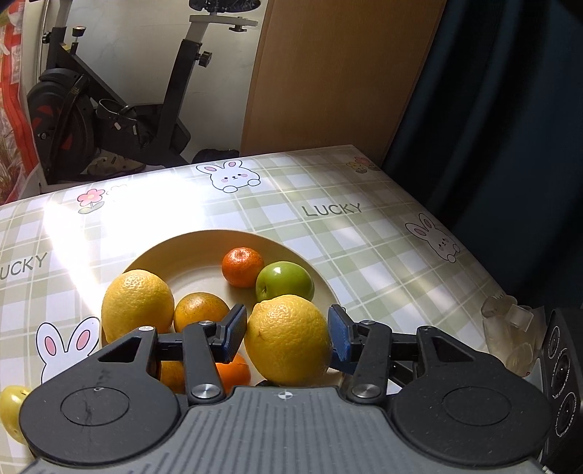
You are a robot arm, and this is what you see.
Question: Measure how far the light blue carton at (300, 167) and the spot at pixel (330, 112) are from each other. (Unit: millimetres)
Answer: no light blue carton visible

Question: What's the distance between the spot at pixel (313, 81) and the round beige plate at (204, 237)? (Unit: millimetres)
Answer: 380

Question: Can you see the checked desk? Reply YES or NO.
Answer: YES

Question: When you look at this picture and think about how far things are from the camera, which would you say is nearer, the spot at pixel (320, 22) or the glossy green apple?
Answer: glossy green apple

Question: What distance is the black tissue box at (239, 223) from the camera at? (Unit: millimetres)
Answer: no black tissue box in view

